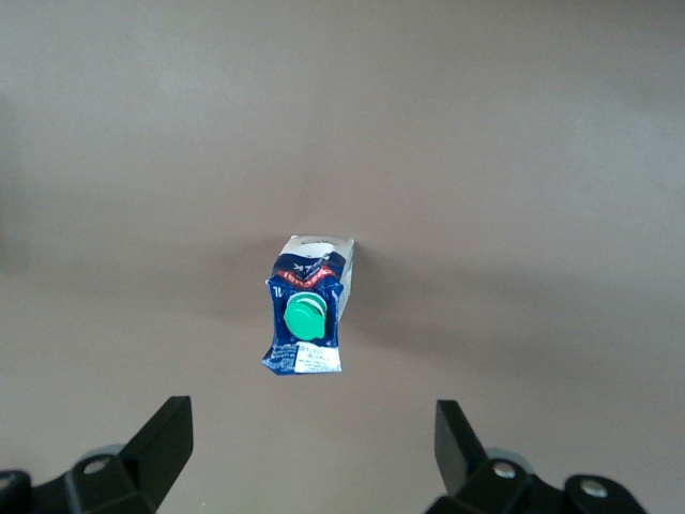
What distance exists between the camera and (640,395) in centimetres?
51.6

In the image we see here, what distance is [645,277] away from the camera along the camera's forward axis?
484mm

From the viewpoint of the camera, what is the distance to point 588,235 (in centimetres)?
47.6

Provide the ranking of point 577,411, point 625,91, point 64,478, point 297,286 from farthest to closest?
point 577,411 > point 625,91 > point 297,286 > point 64,478

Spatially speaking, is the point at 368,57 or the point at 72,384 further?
the point at 72,384

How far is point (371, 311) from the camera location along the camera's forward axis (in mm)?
509

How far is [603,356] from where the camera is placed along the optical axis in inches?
19.98

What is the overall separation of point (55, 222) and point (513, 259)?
55.5 cm

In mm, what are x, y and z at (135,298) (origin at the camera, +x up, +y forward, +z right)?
(-50, 520, -265)

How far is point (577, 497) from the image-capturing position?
0.093 metres

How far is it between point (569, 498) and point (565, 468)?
1.823 ft

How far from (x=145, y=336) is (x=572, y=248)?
537mm

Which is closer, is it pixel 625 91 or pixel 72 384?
pixel 625 91

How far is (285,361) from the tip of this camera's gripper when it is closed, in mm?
160

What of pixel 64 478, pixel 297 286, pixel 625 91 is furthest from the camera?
pixel 625 91

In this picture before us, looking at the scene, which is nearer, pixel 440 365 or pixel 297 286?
pixel 297 286

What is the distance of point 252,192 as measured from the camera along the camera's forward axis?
0.483 metres

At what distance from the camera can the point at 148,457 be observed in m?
0.117

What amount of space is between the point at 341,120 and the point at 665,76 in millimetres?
346

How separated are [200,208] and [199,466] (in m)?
0.359

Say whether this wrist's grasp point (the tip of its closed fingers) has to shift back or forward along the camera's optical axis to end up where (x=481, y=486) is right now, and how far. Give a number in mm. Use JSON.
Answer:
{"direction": "back", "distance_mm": 65}

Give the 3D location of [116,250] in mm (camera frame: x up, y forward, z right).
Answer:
(11, 507, -282)

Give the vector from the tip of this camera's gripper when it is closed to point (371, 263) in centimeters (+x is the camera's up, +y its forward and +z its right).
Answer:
(5.3, 33.2, 4.3)

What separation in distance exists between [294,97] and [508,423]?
0.481 metres

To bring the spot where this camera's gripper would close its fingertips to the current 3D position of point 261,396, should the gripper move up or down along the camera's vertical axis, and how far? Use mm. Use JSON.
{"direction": "down", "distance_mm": 122}

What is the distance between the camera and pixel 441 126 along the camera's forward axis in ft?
1.500

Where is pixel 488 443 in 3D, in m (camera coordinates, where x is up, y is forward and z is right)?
(-0.244, 0.541, 0.189)
